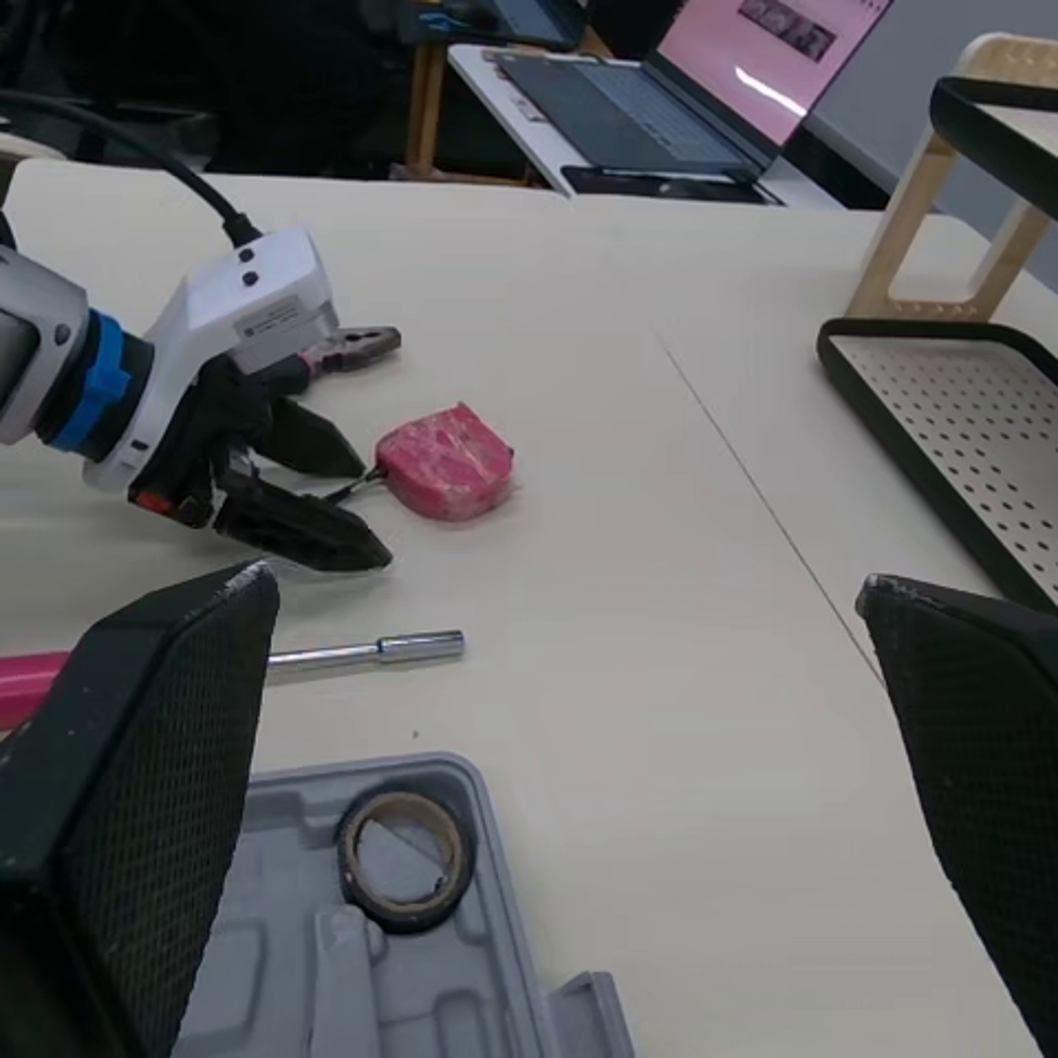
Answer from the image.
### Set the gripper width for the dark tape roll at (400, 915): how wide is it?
1.7 inches

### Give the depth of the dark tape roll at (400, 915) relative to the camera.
9.8 inches

